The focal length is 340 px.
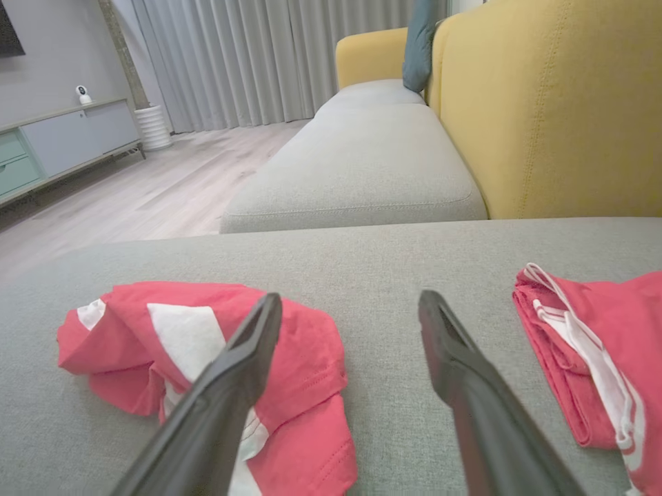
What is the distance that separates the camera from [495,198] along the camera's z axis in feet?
2.10

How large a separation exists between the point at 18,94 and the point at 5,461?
3097mm

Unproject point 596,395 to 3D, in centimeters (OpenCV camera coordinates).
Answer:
(17.1, 9.5, 20.1)

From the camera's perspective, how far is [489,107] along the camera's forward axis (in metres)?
0.68

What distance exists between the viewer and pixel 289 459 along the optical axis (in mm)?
193

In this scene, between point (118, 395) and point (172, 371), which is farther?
point (118, 395)

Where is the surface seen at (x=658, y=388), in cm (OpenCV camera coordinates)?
(19.8, 8.4, 18.5)

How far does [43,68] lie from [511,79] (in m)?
3.28

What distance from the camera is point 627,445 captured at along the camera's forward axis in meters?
0.16

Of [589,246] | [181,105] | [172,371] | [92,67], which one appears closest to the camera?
[172,371]

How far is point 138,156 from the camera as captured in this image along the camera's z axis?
3215 mm

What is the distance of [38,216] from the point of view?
6.786 feet

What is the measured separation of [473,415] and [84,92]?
144.29 inches

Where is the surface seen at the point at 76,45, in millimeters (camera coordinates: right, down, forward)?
(-2044, -1624, 2838)

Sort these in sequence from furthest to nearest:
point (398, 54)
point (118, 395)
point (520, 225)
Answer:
point (398, 54), point (520, 225), point (118, 395)

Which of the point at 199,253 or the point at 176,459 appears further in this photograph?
the point at 199,253

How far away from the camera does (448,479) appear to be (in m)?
0.19

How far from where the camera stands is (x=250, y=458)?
0.20 metres

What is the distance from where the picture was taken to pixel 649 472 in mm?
153

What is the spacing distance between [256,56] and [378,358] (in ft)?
13.00

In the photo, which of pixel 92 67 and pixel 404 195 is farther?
pixel 92 67

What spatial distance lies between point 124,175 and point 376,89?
1.96 m

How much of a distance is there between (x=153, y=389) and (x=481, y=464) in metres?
0.23
